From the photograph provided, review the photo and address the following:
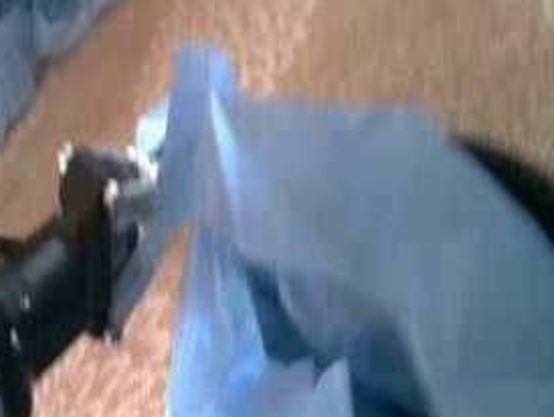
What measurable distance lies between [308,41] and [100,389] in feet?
1.358

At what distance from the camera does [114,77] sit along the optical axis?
109.2 centimetres

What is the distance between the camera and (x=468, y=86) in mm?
682

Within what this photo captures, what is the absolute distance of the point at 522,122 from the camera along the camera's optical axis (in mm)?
632

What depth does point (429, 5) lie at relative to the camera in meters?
0.753

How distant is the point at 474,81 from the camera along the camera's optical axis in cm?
67.9

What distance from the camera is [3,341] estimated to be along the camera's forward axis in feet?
0.908

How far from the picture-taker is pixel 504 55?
67.3cm

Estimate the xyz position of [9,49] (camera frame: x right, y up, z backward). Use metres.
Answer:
(-0.504, 0.227, -1.193)

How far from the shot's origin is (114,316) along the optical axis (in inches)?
13.24

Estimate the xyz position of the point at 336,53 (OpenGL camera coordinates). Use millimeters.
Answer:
(65, 134, -806)

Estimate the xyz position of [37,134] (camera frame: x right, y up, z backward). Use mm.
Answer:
(-445, 105, -1179)

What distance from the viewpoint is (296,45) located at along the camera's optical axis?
2.803 ft

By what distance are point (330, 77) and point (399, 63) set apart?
8.4 cm
